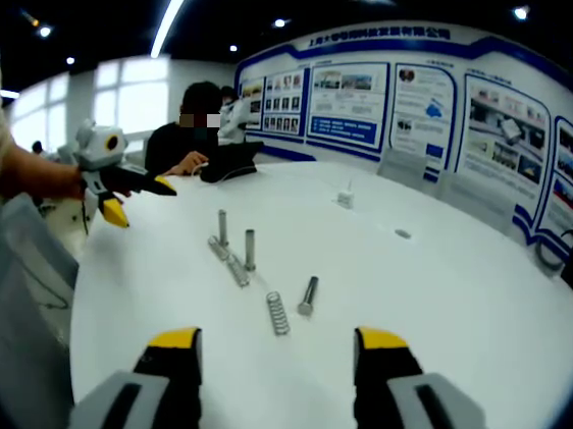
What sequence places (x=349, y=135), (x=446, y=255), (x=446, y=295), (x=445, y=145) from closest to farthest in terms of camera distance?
(x=446, y=295) → (x=446, y=255) → (x=445, y=145) → (x=349, y=135)

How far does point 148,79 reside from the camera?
3.092 meters

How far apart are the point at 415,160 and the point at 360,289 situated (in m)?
1.835

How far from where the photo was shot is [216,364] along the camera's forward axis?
14.8 cm

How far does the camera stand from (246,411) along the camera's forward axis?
0.364ft

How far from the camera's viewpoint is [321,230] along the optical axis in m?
0.408

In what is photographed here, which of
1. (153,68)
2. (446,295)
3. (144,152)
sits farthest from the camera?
(153,68)

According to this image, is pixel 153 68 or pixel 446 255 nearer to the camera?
pixel 446 255

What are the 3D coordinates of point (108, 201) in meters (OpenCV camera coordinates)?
(-0.227, -0.022, 0.205)

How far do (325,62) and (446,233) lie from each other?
2.811m

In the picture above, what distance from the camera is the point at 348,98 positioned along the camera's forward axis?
225.0 cm

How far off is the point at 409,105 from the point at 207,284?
7.559ft

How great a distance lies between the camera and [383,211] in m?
0.550

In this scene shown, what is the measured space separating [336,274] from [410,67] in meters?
2.350

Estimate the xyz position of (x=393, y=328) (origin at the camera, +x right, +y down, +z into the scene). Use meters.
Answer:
(0.123, 0.127, 0.198)

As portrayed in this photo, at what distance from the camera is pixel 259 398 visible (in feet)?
0.403

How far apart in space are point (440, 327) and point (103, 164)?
0.523 meters

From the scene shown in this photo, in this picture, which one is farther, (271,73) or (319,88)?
(271,73)

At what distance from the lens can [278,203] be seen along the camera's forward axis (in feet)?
1.709

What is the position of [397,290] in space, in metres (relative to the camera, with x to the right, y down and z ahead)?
(0.156, 0.104, 0.258)

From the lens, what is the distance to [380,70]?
1.806m

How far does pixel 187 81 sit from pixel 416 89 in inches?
169.06

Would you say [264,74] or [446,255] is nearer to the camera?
[446,255]
